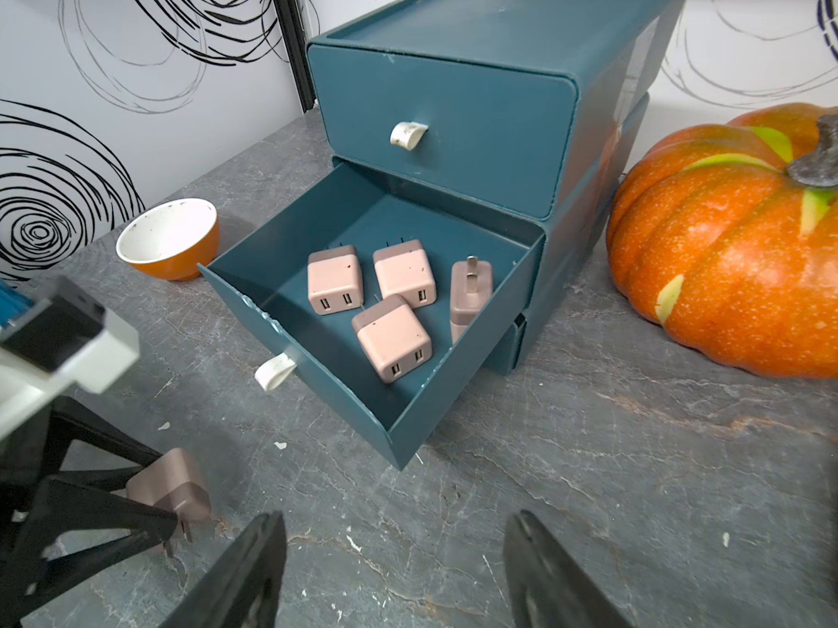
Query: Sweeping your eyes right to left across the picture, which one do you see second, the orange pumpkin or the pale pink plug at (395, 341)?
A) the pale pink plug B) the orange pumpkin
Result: A
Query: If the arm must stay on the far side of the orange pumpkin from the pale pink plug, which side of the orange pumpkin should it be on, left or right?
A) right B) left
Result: A
